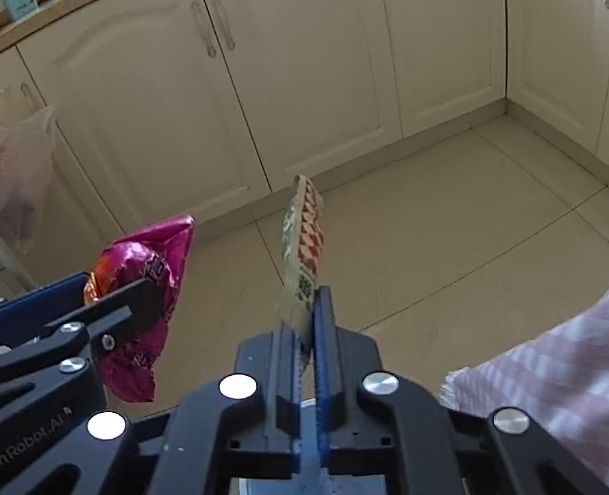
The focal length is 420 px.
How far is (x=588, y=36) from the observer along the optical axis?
0.79 m

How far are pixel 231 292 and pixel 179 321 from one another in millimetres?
155

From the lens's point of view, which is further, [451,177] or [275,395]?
[451,177]

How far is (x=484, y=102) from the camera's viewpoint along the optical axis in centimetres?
122.3

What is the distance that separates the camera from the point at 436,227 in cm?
106.7

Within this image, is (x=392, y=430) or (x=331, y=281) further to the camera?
(x=331, y=281)

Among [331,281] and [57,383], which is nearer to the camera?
[57,383]

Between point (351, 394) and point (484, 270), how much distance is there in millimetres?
960

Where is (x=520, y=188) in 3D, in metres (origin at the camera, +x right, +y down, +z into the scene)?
(0.612, -0.152, 1.073)

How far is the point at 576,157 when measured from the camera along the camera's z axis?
106.1 cm

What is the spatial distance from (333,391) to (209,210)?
1104 mm

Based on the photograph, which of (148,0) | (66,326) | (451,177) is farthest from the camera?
(451,177)

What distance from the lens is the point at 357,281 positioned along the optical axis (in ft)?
3.34

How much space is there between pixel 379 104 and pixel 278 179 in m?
0.35

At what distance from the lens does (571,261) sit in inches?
34.84

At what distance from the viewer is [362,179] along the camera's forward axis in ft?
4.09

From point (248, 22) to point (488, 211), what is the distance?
77.1 cm

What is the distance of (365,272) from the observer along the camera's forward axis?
1026 millimetres

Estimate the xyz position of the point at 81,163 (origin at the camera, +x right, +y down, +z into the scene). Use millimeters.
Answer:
(-545, -191, 911)

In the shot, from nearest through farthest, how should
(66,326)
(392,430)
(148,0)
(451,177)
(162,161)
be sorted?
(392,430), (66,326), (148,0), (162,161), (451,177)

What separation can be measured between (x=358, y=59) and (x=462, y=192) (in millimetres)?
466

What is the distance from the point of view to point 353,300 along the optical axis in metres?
0.98

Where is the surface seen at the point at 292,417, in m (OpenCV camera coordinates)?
(-0.002, 0.034, 0.079)
